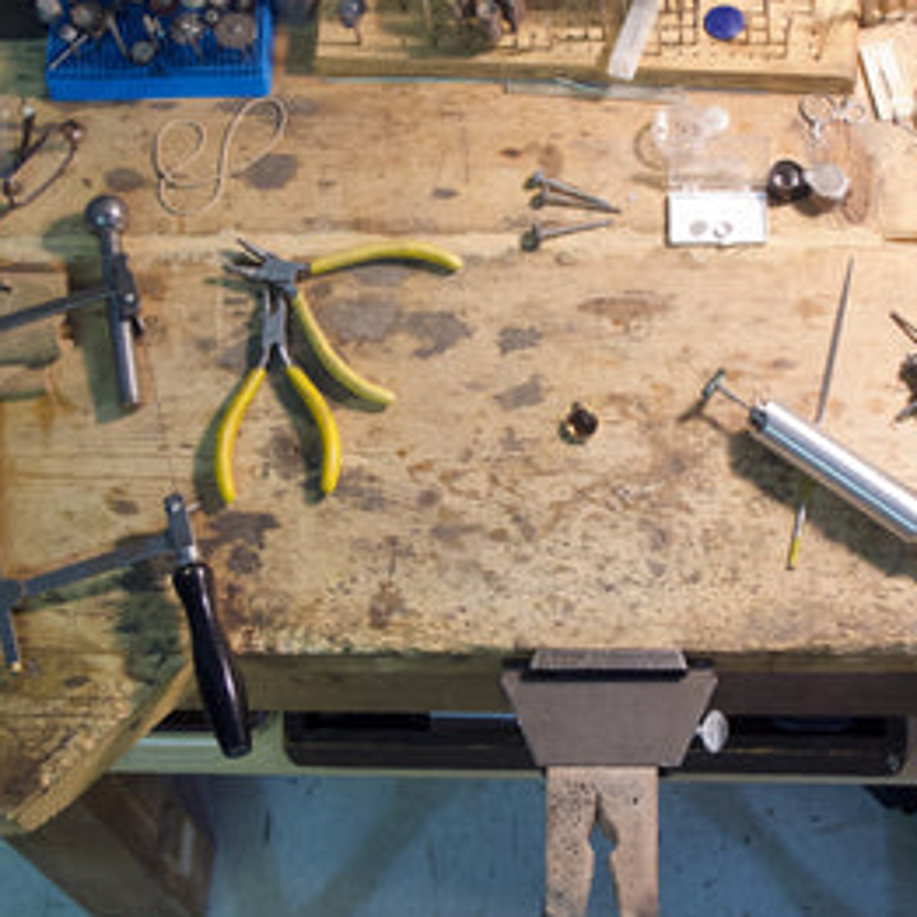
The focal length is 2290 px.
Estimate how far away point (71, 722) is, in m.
1.15
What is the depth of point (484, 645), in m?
1.16
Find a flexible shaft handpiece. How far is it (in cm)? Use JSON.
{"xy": [848, 477], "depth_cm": 117.3}
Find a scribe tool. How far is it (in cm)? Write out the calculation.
Pixel: (820, 411)
Endpoints: (789, 565), (848, 260)
Apparent size = √((848 − 789)² + (565 − 260)²) = 311 px
True size ≈ 16.2 cm
Depth = focal length × true size / apparent size = 2290 × 16.2 / 311 = 119.3 cm
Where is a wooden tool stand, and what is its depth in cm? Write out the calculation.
Pixel: (589, 26)
Endpoints: (323, 19), (855, 33)
Apparent size = √((855 − 323)² + (33 − 19)²) = 532 px
True size ≈ 30.9 cm
Depth = focal length × true size / apparent size = 2290 × 30.9 / 532 = 133.0 cm
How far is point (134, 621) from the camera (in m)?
1.18
